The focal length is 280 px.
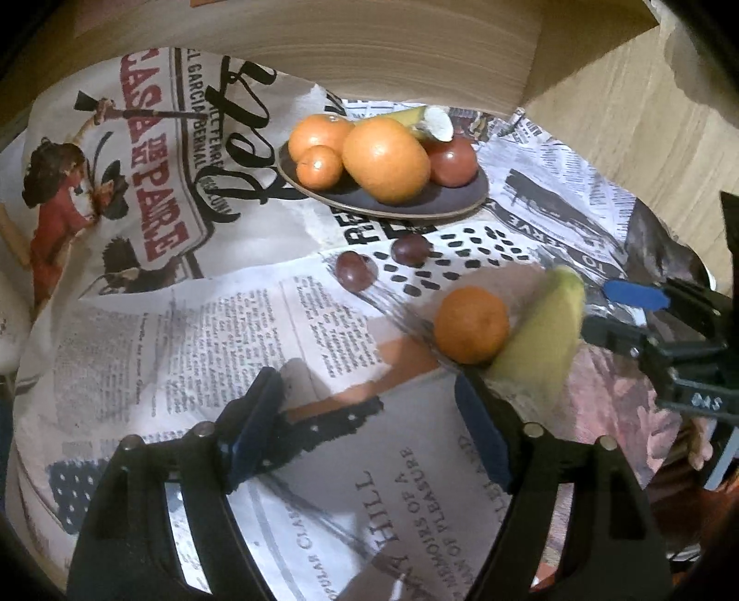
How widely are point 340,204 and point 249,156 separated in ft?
0.496

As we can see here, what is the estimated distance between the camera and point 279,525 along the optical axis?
77 millimetres

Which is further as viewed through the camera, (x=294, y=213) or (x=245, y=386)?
(x=294, y=213)

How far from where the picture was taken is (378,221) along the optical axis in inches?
8.07

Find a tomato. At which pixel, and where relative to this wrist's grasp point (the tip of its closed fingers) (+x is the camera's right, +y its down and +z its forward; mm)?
(453, 161), offset (71, -151, 84)

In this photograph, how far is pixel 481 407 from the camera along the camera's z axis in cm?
8.6

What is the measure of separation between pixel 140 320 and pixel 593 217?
0.479m

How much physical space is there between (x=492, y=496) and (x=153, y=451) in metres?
0.129

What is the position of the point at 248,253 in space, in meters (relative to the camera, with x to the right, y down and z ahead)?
(-0.080, -0.030, 0.173)

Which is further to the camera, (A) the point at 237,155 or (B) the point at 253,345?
(A) the point at 237,155

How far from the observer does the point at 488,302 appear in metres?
0.124

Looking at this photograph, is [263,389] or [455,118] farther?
[455,118]

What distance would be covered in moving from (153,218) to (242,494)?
0.222 m

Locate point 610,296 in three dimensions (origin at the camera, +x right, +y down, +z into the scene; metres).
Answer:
(0.188, -0.002, 0.163)

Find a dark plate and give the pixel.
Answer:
[462, 203]

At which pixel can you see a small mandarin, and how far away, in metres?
(471, 324), 0.119 metres

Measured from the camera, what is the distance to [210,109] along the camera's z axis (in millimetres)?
186

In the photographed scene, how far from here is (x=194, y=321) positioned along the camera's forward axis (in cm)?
13.5

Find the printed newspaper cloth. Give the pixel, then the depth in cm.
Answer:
[221, 324], 13.6 cm

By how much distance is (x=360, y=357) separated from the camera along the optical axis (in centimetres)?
13.5

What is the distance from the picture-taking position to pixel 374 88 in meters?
0.319
